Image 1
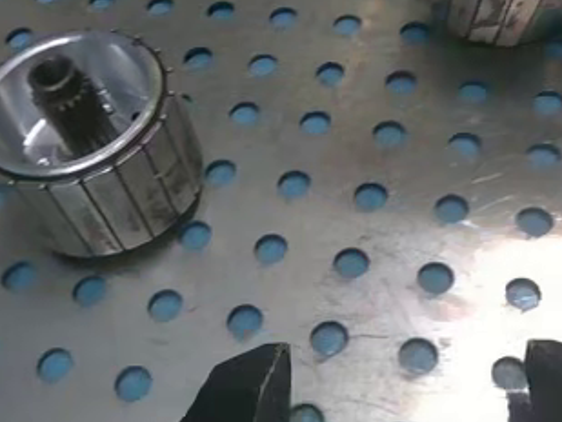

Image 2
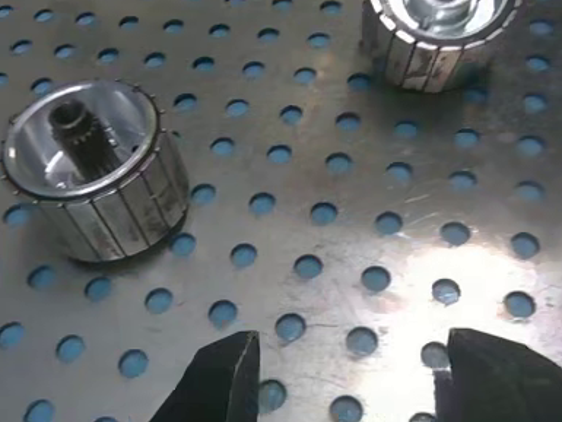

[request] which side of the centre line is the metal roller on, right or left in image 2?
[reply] left
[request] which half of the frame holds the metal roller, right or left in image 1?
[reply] left
